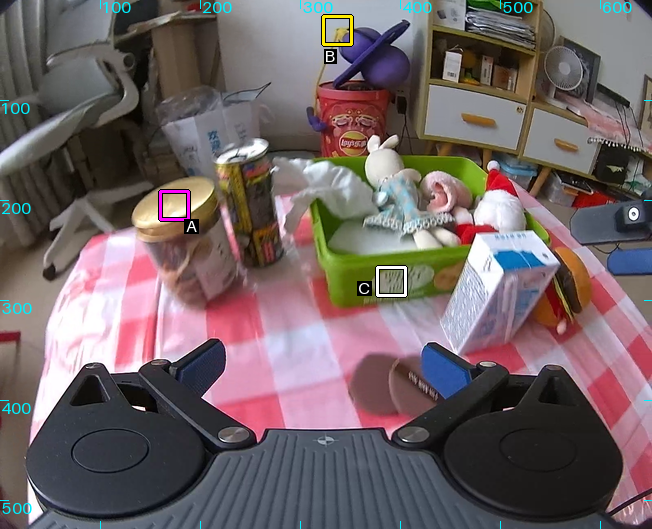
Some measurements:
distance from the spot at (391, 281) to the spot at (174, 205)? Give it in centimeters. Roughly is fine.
About 20 cm.
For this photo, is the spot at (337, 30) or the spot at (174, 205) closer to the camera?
The spot at (174, 205).
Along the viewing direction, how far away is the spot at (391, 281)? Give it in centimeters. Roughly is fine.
About 27 cm.
